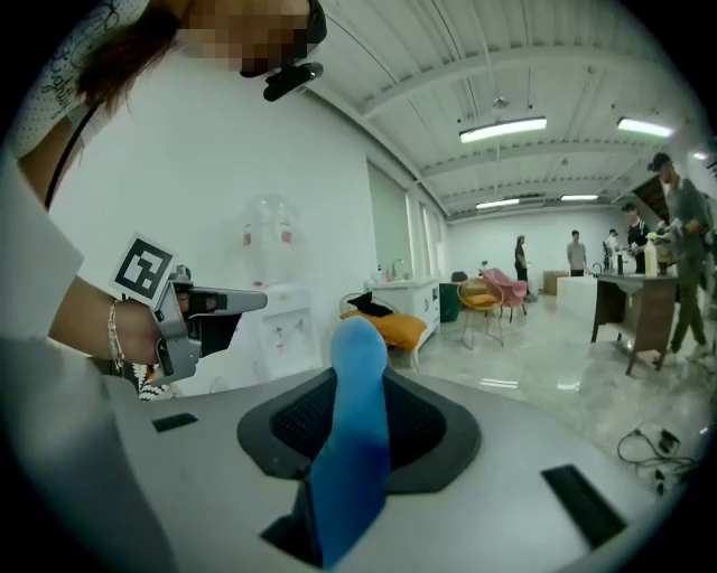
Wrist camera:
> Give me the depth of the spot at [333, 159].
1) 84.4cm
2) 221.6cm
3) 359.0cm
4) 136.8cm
4
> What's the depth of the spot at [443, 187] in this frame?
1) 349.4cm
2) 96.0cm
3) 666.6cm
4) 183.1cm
1
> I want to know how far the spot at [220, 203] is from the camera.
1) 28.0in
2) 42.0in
1
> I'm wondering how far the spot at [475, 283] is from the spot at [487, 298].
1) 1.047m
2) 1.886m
2
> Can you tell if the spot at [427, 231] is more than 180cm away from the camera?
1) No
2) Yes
2
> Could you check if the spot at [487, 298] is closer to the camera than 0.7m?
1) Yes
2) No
2
